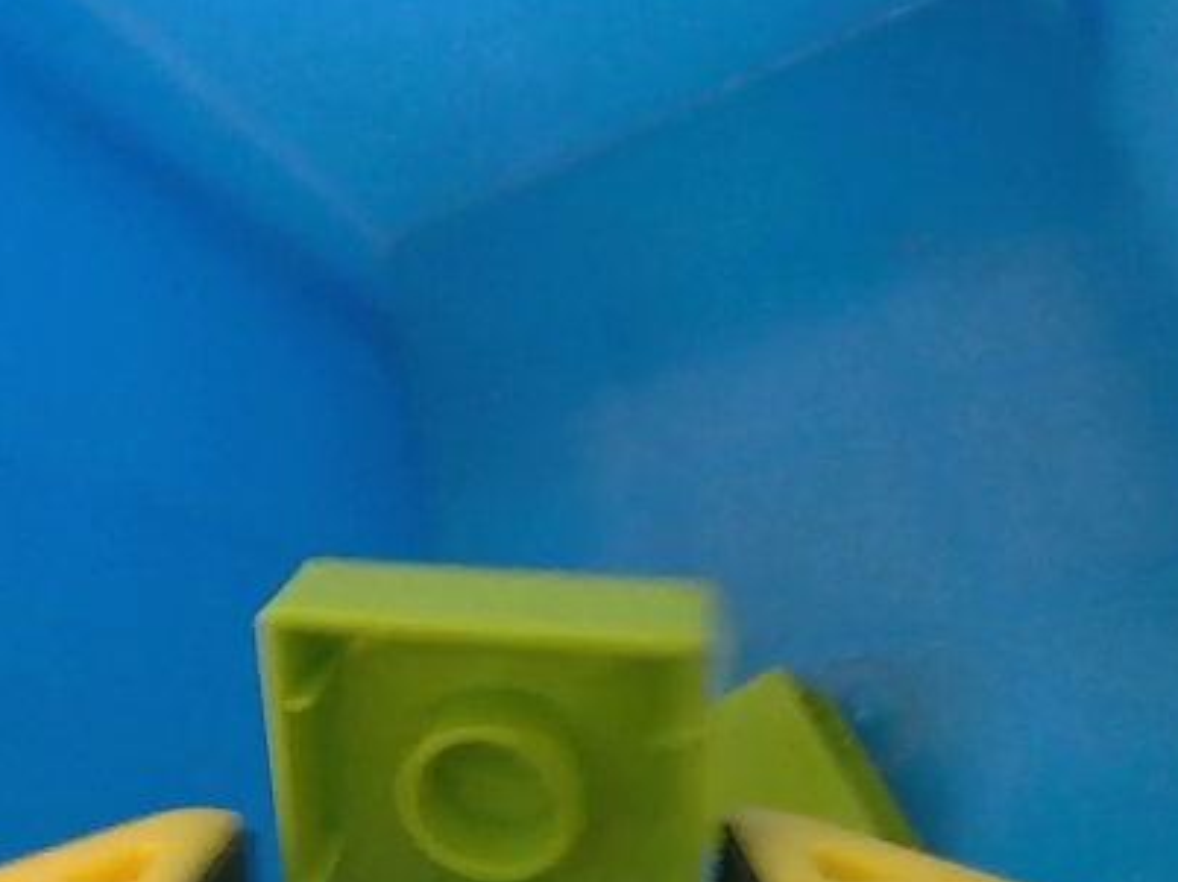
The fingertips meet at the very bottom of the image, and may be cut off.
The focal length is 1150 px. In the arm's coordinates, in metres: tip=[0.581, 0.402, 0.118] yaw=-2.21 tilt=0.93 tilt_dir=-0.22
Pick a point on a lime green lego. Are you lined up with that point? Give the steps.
Lime green lego: at (493, 824)
Spot straight below the gripper: (482, 860)
Gap right in the picture ≈ 0.004 m
Gap up in the picture ≈ 0.003 m
Picture right, in the arm's axes = (cos(yaw), sin(yaw)) = (cos(-2.21), sin(-2.21)) = (-0.597, -0.803)
Picture up, in the arm's axes = (-sin(yaw), cos(yaw)) = (0.803, -0.597)
Move = gap right × picture right + gap up × picture up = 0.004 × (-0.597, -0.803) + 0.003 × (0.803, -0.597) = (0.000, -0.005) m
Goal = tip + move = (0.581, 0.402) + (0.000, -0.005) = (0.581, 0.397) m
Length of the move = √(0.000² + (-0.005)²) = 0.005 m
Lined up (within 0.02 m)? 0.005 < 0.02, so yes
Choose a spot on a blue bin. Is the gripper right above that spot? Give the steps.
Blue bin: at (701, 177)
Spot straight below the gripper: (482, 860)
Gap right in the picture ≈ 0.000 m
Gap up in the picture ≈ 0.114 m
Picture right, in the arm's axes = (cos(yaw), sin(yaw)) = (cos(-2.21), sin(-2.21)) = (-0.597, -0.803)
Picture up, in the arm's axes = (-sin(yaw), cos(yaw)) = (0.803, -0.597)
Move = gap right × picture right + gap up × picture up = 0.000 × (-0.597, -0.803) + 0.114 × (0.803, -0.597) = (0.092, -0.068) m
Goal = tip + move = (0.581, 0.402) + (0.092, -0.068) = (0.673, 0.334) m
Length of the move = √(0.092² + (-0.068)²) = 0.114 m
Lined up (within 0.02 m)? 0.114 ≥ 0.02, so no
